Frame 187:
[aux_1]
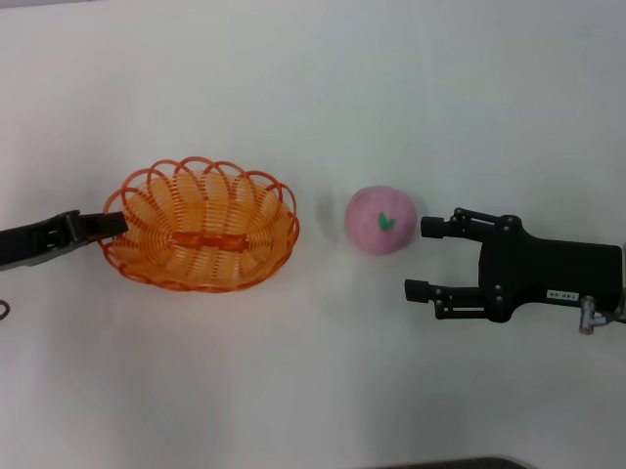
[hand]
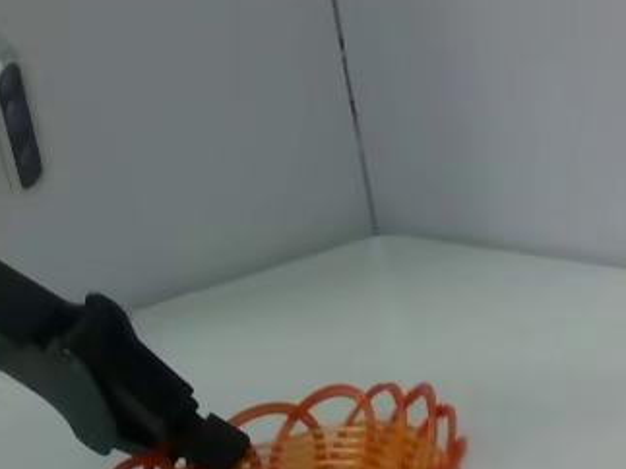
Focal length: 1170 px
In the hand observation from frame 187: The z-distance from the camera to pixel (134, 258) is 90.6 cm.
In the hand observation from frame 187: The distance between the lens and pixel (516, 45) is 79.3 cm.
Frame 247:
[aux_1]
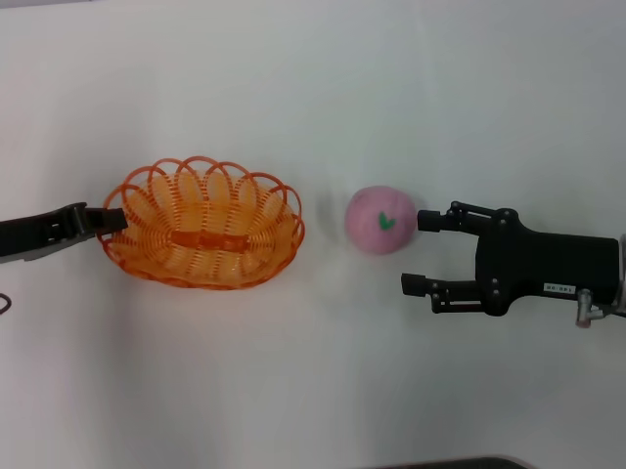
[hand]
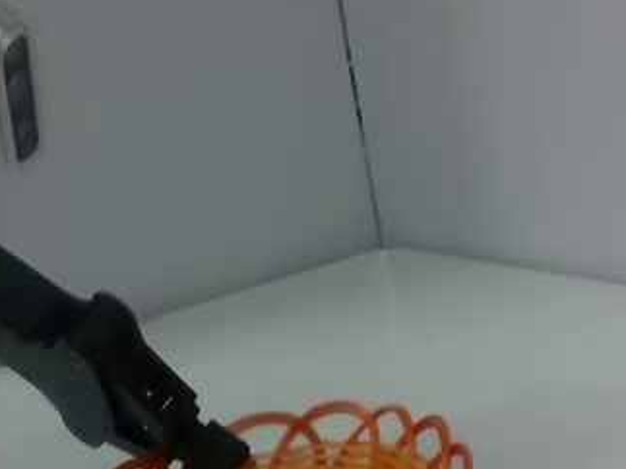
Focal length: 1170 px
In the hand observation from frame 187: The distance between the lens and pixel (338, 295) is 82.5 cm.
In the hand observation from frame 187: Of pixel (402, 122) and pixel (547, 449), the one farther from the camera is pixel (402, 122).
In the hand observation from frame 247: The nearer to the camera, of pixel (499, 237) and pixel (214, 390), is pixel (214, 390).
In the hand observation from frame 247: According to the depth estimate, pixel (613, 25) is 71.4 cm from the camera.
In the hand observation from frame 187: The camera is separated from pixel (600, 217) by 76.6 cm.
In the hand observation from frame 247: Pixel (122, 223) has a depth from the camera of 89.5 cm.
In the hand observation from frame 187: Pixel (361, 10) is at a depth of 94.0 cm.
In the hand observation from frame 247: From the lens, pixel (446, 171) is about 89.4 cm away.
